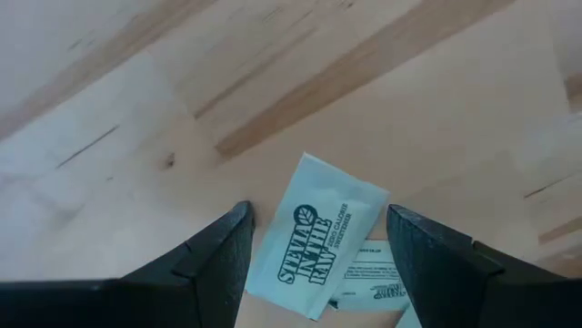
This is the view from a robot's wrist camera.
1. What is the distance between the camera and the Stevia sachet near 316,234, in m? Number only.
0.112
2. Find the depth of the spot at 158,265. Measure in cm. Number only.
6.3
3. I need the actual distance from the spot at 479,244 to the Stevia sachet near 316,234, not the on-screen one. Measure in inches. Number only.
2.2
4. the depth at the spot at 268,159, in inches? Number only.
4.0
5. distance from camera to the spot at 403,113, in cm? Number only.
9.8
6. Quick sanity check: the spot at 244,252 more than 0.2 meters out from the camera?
No
